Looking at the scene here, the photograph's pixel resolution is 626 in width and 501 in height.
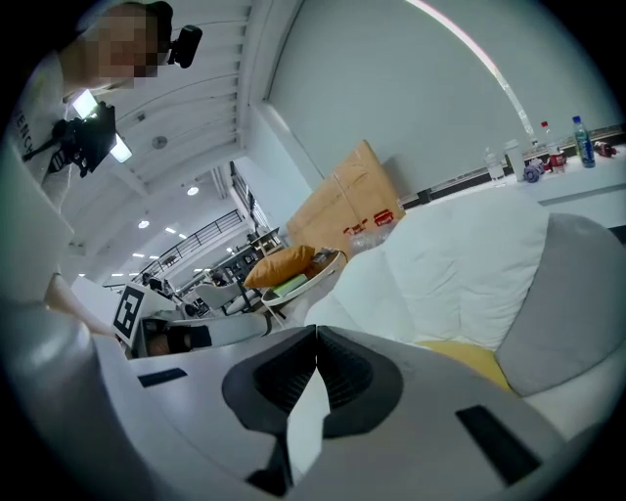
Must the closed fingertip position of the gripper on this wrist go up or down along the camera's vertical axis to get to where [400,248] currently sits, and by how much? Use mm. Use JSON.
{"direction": "up", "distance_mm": 65}

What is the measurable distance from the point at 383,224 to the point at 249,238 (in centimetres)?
261.9

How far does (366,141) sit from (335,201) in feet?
2.070

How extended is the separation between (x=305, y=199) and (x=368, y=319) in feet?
5.712

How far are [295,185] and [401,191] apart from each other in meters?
1.332

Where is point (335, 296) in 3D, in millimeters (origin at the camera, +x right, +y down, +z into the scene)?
(78, 178, 563)

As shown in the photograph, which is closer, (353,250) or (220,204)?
(353,250)

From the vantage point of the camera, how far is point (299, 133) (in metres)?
1.575

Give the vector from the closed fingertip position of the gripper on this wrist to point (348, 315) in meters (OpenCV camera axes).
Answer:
(0.124, 0.177, 0.395)

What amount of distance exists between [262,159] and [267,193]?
29.72 inches

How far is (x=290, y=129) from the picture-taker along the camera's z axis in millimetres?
1635

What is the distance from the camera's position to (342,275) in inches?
23.16

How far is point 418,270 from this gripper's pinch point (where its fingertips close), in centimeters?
40.6

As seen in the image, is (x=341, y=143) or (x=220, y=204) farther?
(x=220, y=204)

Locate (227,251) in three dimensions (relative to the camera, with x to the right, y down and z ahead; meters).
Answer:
(-3.811, 0.007, 5.780)

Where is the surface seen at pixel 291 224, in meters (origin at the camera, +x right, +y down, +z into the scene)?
(-0.431, -0.486, 2.582)

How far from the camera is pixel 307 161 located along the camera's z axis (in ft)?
5.583

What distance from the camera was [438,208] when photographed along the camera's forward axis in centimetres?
35.2

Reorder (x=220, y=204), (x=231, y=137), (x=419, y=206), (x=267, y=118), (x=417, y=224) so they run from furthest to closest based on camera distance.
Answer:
(x=220, y=204)
(x=231, y=137)
(x=267, y=118)
(x=419, y=206)
(x=417, y=224)

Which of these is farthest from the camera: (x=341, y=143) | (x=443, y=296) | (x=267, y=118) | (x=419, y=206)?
(x=267, y=118)

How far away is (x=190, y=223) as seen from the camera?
16.322 feet

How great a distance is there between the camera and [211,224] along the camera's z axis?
545.4cm

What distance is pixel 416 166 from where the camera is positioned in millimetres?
900

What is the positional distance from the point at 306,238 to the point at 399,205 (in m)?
1.650

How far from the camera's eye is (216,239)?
5.572 metres

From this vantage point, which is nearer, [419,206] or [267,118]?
[419,206]

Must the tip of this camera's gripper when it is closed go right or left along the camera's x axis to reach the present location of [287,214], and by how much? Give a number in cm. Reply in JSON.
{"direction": "left", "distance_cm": 53.0}
